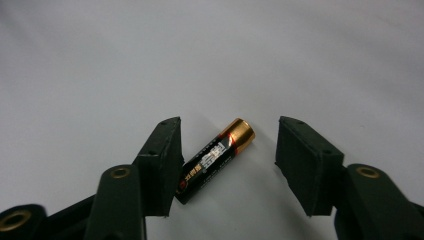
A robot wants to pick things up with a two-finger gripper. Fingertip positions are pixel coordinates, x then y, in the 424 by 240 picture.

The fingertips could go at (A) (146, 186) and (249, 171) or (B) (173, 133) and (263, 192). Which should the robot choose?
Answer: B

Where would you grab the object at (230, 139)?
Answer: [[190, 139], [239, 187]]

